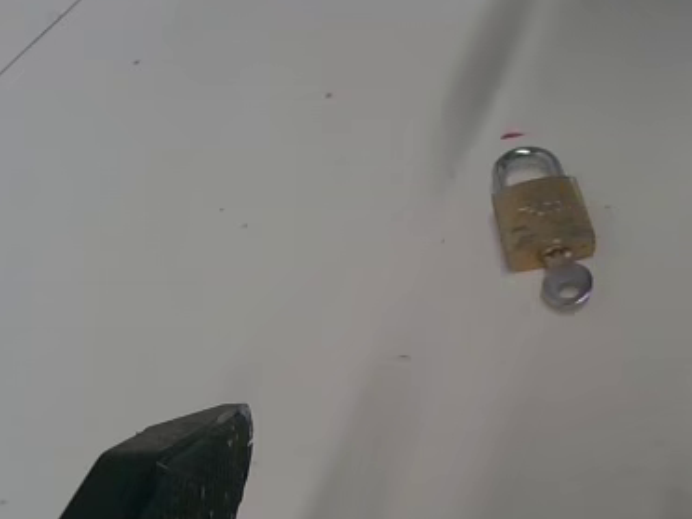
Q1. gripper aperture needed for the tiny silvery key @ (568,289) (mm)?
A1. 13

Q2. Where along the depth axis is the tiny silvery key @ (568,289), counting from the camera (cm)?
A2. 18.2

